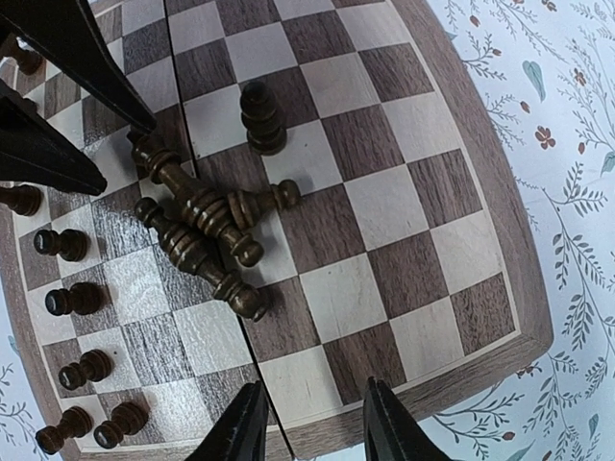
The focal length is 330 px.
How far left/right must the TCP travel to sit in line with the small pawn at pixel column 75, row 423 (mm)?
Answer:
left: 119
